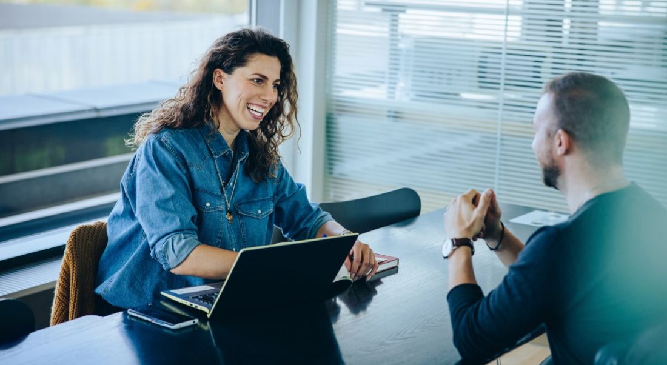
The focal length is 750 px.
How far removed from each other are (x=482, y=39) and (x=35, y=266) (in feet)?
8.17

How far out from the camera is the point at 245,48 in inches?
89.6

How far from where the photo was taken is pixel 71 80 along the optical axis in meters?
4.10

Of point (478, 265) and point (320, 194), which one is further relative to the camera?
point (320, 194)

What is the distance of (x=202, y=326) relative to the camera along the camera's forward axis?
169cm

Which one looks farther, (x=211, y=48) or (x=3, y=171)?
(x=3, y=171)

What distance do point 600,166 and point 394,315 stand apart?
2.08 ft

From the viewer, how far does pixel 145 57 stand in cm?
454

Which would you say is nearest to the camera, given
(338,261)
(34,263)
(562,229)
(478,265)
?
(562,229)

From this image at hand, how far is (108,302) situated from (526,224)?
1508mm

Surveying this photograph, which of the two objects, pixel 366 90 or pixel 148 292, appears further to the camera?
pixel 366 90

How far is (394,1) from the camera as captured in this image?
4.16 metres

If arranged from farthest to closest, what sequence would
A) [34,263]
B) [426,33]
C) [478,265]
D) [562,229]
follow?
[426,33]
[34,263]
[478,265]
[562,229]

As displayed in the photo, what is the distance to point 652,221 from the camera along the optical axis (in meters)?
1.46

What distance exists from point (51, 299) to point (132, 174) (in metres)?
1.31

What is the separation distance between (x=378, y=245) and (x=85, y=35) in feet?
8.53

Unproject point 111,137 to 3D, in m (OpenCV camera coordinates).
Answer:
(-1.45, -0.29, 4.85)

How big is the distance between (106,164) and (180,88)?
2.56 metres

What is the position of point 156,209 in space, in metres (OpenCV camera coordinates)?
(-0.48, 0.07, 2.01)

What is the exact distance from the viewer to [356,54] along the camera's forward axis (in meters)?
4.36

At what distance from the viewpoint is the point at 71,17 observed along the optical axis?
393cm

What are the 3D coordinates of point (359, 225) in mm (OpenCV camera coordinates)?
(97, 164, 2818)

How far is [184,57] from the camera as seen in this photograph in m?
4.73
